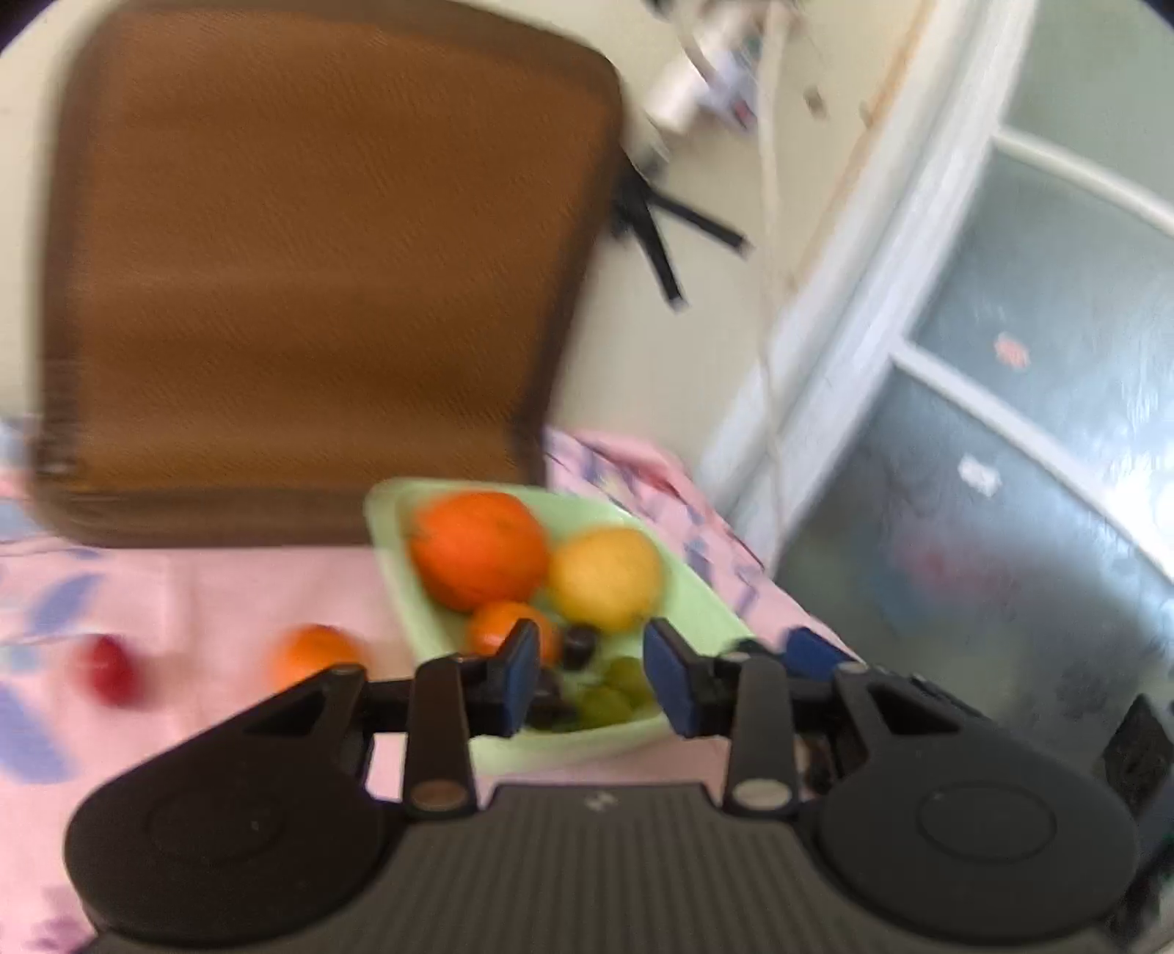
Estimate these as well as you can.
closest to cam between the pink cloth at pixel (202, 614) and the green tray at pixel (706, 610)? The pink cloth is nearer the lens.
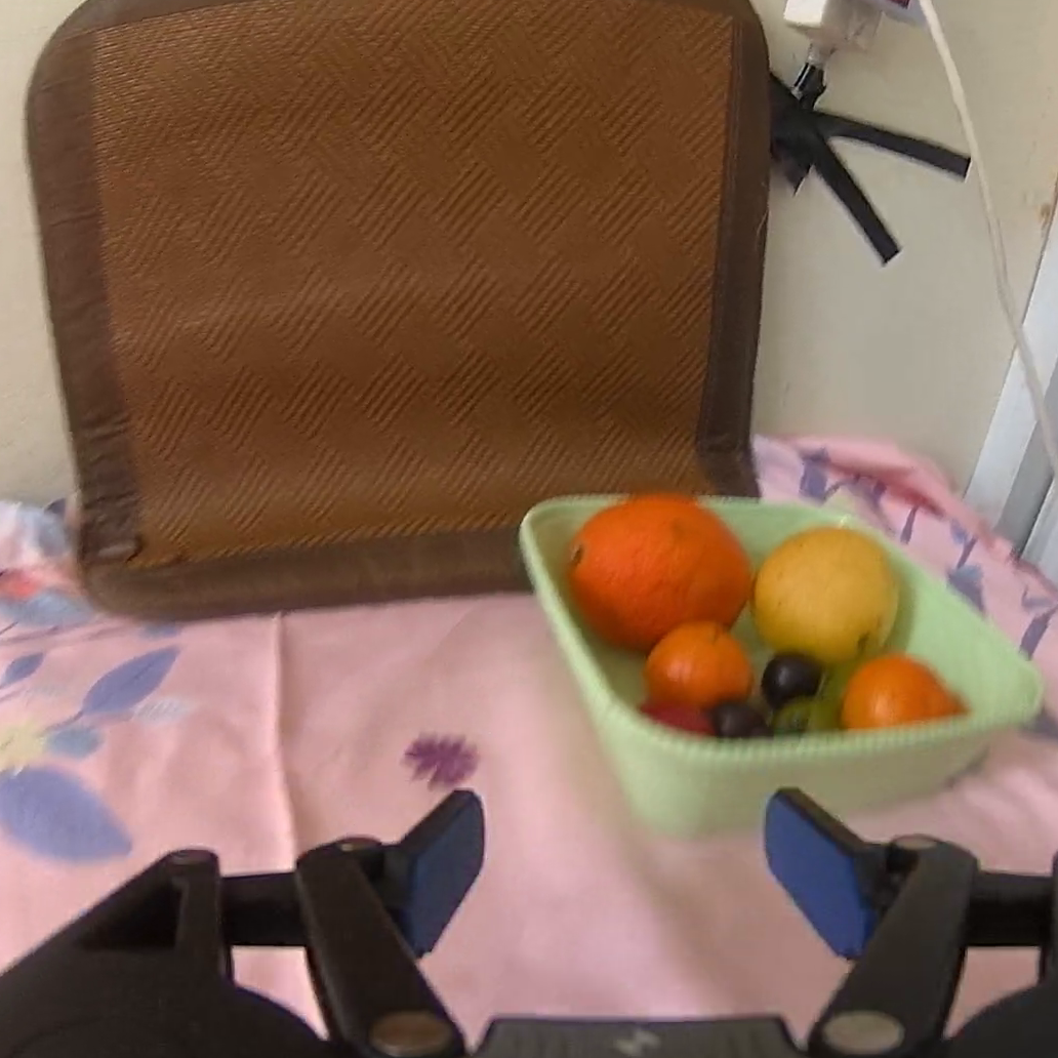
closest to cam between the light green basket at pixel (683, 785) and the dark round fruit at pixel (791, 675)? The light green basket is nearer the lens.
